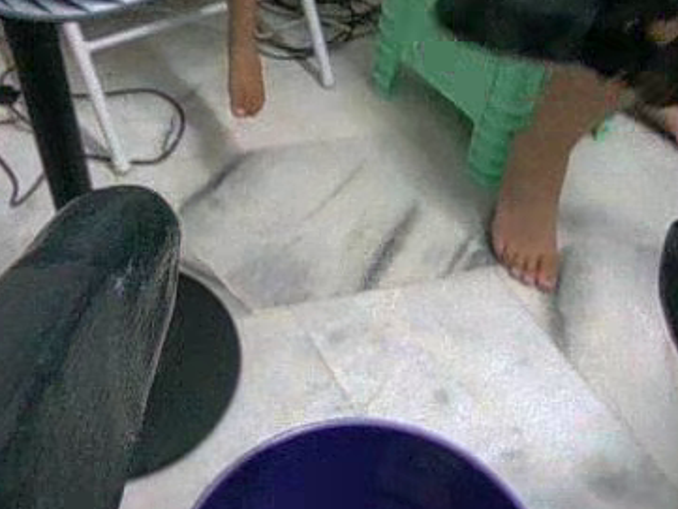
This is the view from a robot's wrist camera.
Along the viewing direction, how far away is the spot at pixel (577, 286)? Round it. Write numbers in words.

one hundred nine centimetres

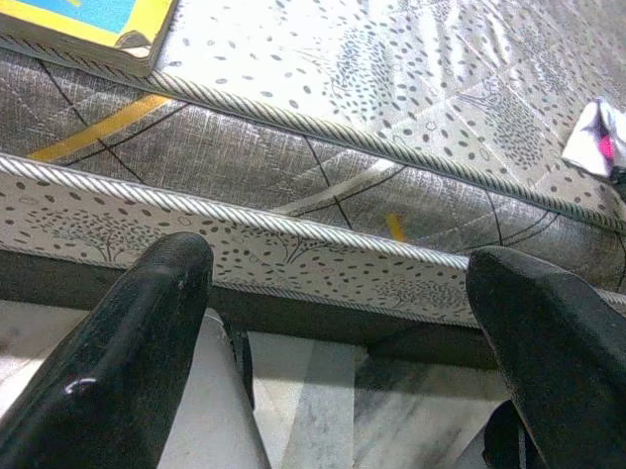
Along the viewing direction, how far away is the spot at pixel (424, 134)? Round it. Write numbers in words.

twenty-nine centimetres

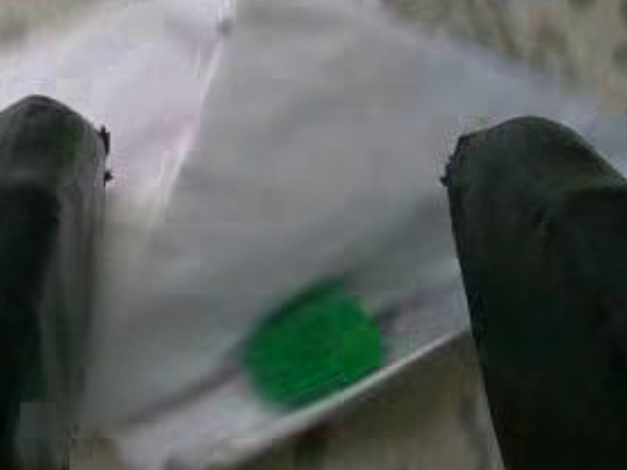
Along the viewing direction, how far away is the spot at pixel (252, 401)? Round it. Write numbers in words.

thirteen centimetres

